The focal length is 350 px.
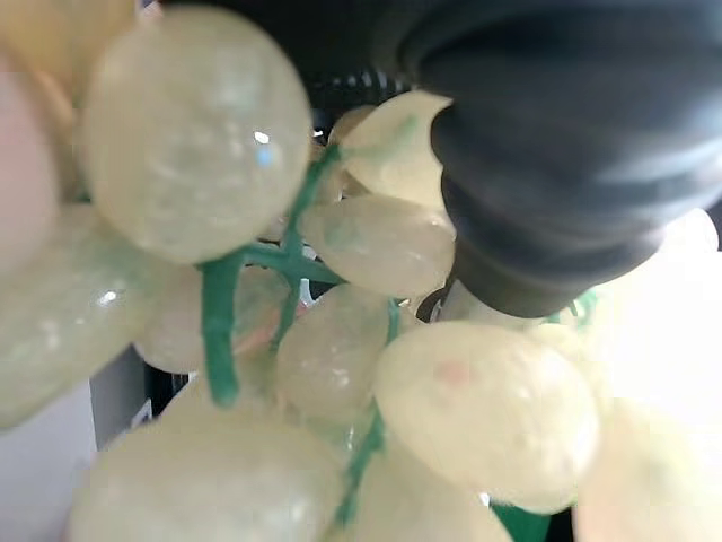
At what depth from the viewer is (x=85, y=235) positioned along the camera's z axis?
57 mm

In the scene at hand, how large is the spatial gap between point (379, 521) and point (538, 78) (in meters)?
0.08

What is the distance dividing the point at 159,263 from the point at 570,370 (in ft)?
0.28

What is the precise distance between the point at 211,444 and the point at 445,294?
5.9cm

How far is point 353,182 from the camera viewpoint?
0.10m

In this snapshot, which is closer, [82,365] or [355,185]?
[82,365]

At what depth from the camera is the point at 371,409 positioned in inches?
3.15

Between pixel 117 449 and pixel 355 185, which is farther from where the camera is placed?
pixel 355 185

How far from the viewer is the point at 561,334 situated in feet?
0.32

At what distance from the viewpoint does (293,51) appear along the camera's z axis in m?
0.06

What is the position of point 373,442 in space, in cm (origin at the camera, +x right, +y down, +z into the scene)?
(0.1, 3.3, 7.9)

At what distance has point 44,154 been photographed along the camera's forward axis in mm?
52

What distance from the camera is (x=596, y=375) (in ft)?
0.31

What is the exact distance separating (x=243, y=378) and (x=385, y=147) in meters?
0.07

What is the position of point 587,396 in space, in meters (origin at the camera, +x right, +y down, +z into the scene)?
(0.045, 0.022, 0.074)

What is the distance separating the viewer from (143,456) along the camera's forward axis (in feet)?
0.20

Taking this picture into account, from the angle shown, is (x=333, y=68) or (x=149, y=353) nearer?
(x=333, y=68)

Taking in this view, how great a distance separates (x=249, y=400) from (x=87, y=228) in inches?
1.66

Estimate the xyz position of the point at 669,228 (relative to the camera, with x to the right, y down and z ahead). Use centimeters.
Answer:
(5.5, -1.2, 6.5)

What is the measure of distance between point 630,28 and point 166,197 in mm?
62

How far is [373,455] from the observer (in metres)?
0.08
